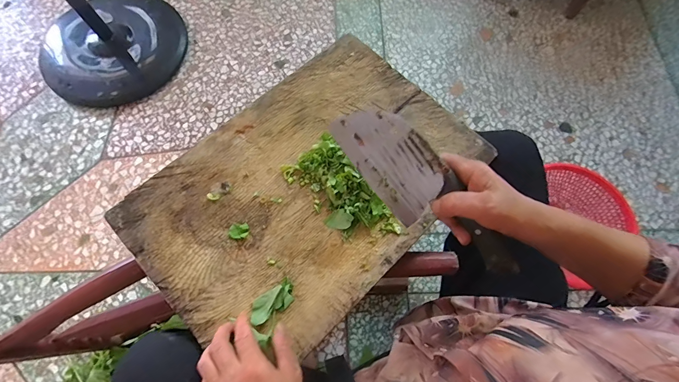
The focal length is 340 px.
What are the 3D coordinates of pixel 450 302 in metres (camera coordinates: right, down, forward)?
(0.169, 0.169, 0.513)

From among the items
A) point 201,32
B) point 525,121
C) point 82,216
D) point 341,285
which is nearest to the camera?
point 341,285

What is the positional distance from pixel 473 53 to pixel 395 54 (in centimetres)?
23.6

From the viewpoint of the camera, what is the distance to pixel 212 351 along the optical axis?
1.207 feet

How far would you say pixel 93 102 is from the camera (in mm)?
971

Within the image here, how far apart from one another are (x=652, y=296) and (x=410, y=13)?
102.8 centimetres

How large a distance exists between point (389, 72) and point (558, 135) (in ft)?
2.169

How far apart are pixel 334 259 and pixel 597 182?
28.56 inches

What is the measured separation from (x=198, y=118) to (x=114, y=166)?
0.255m

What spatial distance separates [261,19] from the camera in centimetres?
108.6

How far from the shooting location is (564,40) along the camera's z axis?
1027mm

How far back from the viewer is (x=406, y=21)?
1.086 metres

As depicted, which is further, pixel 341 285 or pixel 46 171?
pixel 46 171

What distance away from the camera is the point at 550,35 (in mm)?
1044

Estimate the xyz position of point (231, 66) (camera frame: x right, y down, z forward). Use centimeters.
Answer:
(-33.0, -37.9, 103.2)

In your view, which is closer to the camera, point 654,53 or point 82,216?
point 82,216

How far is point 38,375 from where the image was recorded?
75.2 cm

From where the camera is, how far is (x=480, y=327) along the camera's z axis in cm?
39.2

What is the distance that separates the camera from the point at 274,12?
1.093 m

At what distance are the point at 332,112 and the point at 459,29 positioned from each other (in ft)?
2.468

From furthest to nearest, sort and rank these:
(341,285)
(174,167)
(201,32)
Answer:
(201,32)
(174,167)
(341,285)

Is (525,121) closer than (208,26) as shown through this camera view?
Yes

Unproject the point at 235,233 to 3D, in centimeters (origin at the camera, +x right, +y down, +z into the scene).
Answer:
(-14.3, 5.9, 46.3)
